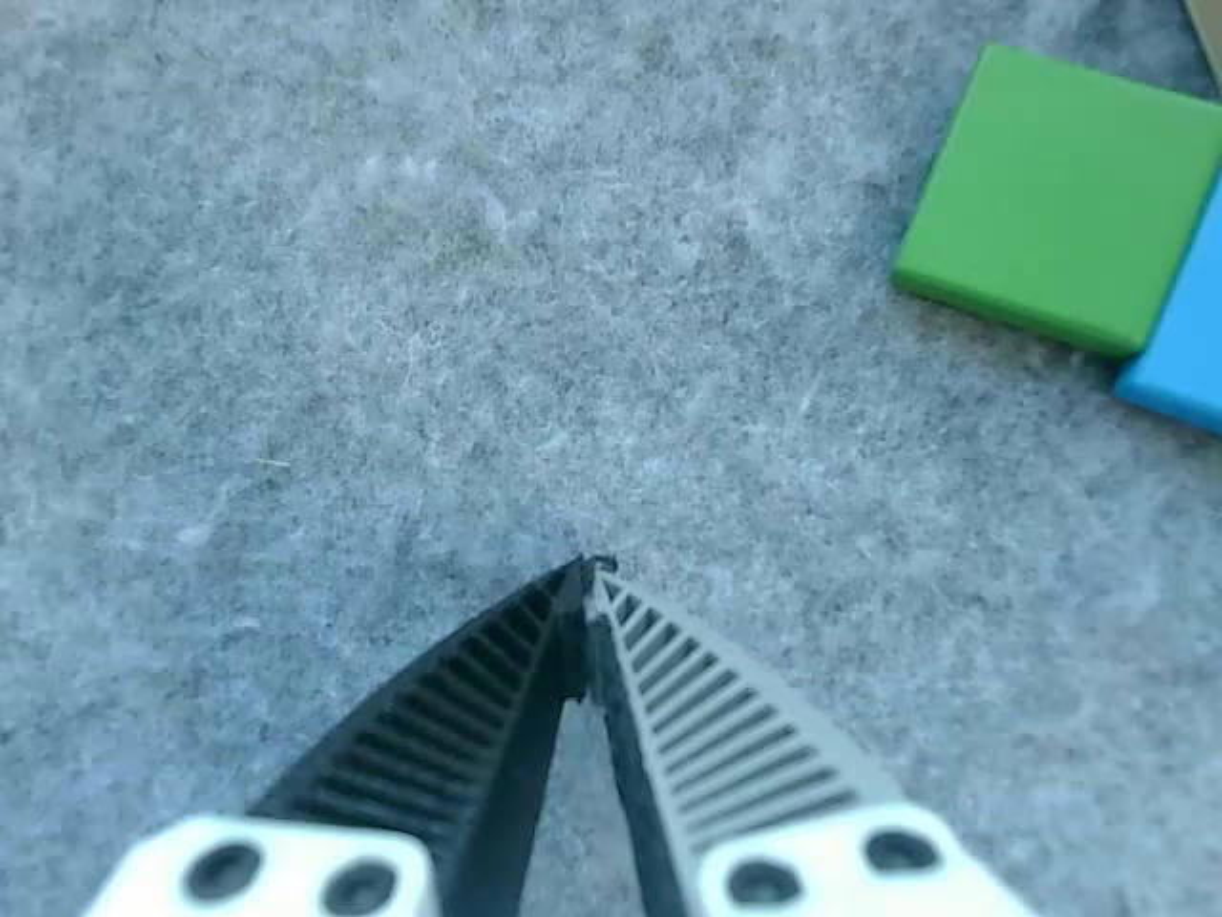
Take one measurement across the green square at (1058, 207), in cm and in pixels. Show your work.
Actual size ~ 3.6 cm
Opposite edges: (1019, 327), (1103, 73)
Size in the image = sqrt((1103 - 1019)**2 + (327 - 73)**2) = 268 px
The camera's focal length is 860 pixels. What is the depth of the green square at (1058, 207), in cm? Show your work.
Distance from the camera = focal length * actual size / size in the image = 860 * 3.6 / 268 = 11.6 cm
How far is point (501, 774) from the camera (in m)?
0.090
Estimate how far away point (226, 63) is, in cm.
14.9
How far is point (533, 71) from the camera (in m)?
0.142
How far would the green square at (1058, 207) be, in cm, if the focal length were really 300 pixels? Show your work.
Distance from the camera = focal length * actual size / size in the image = 300 * 3.6 / 268 = 4.0 cm
